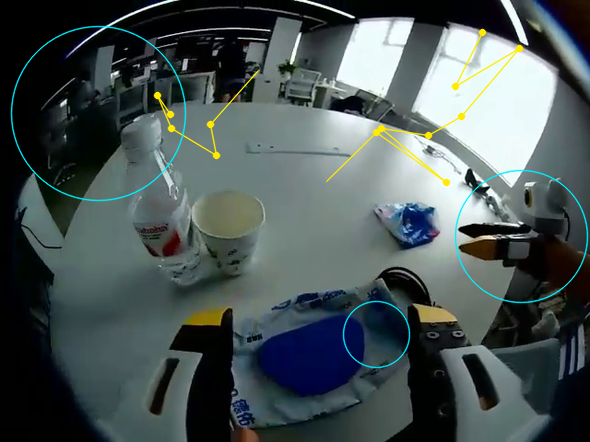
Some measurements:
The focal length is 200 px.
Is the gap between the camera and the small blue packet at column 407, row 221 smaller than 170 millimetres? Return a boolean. False
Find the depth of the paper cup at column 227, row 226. 196 millimetres
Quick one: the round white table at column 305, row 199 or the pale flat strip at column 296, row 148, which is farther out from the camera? The pale flat strip
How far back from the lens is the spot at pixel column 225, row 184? 323 millimetres
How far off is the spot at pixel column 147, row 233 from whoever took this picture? 114 millimetres
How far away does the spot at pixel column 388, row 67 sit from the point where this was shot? 2239 millimetres
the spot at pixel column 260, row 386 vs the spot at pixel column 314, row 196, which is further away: The spot at pixel column 314, row 196
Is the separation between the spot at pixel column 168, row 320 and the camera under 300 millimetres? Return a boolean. True
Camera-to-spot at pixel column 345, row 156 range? 527 millimetres
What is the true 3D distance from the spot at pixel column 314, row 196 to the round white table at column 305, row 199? 23 millimetres
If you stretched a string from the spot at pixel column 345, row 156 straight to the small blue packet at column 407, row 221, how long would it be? 280 millimetres
